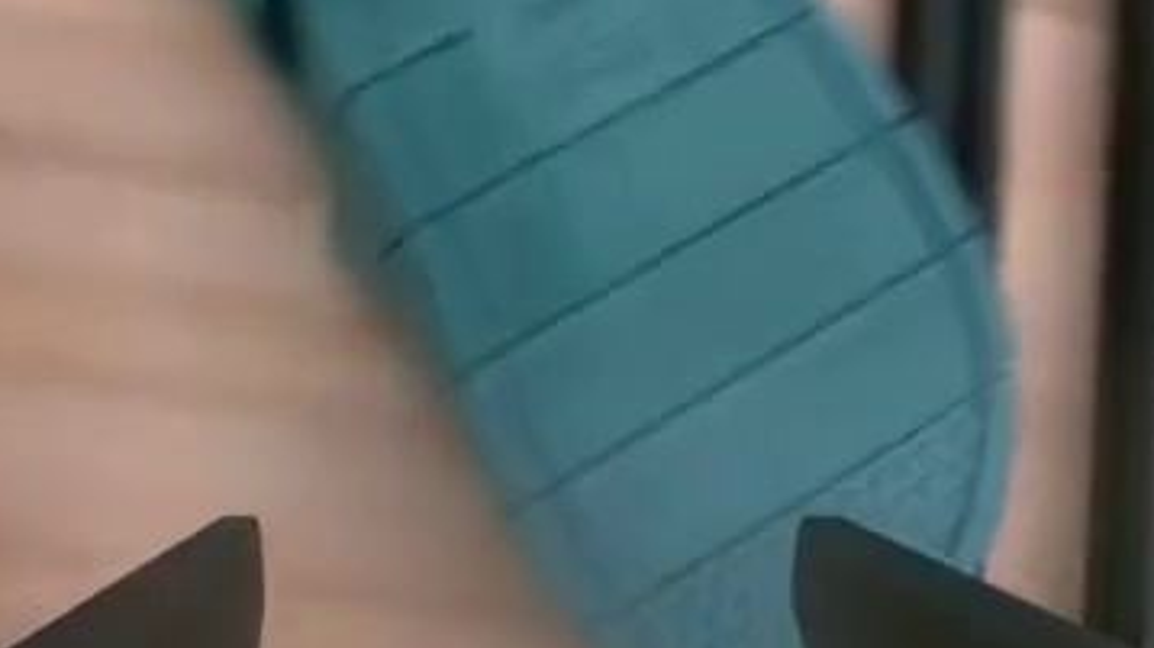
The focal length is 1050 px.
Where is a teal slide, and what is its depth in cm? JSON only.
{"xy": [665, 269], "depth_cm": 18.7}
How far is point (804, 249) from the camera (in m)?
0.189
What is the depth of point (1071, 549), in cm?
24.3
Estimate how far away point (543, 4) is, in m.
0.189
